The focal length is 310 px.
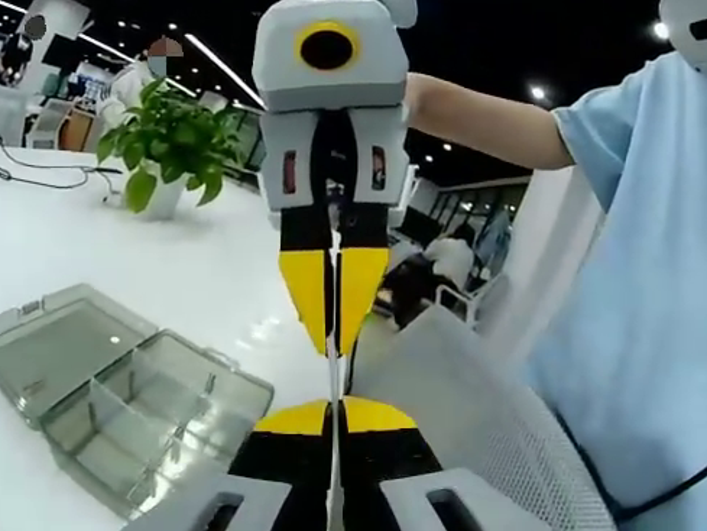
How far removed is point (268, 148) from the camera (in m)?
0.152

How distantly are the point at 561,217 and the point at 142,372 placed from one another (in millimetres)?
2733

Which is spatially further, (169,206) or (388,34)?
(169,206)

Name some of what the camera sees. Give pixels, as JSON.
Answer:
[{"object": "short divider", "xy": [333, 379]}]

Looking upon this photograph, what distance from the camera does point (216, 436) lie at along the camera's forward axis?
0.697 ft

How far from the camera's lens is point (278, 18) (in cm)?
9.7

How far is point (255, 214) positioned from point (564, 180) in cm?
263.2

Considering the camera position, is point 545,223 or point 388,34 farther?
point 545,223

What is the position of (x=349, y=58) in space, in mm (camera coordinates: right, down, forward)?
(0, -96, 118)

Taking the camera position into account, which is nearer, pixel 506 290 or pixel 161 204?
pixel 161 204

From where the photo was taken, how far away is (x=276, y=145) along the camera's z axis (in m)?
0.152

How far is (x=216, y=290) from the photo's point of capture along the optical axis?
466 mm

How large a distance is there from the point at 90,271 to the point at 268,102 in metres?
0.364

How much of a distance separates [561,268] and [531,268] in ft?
1.409

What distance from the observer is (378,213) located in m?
0.141

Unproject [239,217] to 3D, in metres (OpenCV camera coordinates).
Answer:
(-0.416, -0.176, 1.054)

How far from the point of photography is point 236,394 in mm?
242

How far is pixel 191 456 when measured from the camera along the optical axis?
17.9cm
